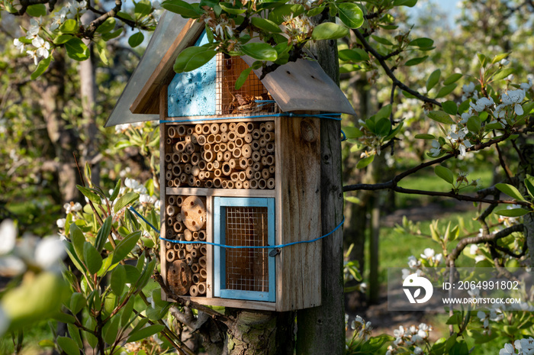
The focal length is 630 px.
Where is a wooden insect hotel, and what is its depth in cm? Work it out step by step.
Pixel: (236, 171)
Edge pixels: (194, 22), (270, 308)
Apparent size = √((270 - 194)² + (308 - 22)²) = 296 px
Actual size ≈ 41.5 cm
Depth = focal length × actual size / apparent size = 630 × 41.5 / 296 = 88.3 cm
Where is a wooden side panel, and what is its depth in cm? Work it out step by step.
Pixel: (299, 212)
Edge pixels: (299, 117), (299, 308)
Apparent size = 308 - 117 = 191 px
Actual size ≈ 25.9 cm
Depth = focal length × actual size / apparent size = 630 × 25.9 / 191 = 85.4 cm
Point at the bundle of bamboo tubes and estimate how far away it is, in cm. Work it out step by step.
Pixel: (221, 155)
Edge pixels: (164, 156), (274, 154)
Apparent size = √((274 - 164)² + (156 - 154)²) = 110 px
Actual size ≈ 15.4 cm
Depth = focal length × actual size / apparent size = 630 × 15.4 / 110 = 88.2 cm
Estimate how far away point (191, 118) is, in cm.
89.8
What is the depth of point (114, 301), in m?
0.733
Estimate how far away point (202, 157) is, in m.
0.898
